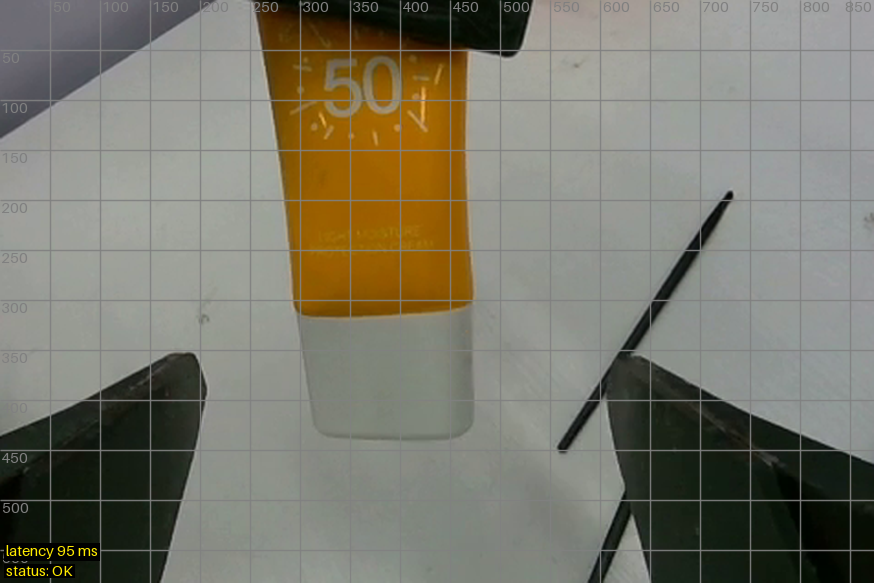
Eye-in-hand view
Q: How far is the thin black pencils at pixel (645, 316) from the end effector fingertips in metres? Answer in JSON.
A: {"result_m": 0.226}
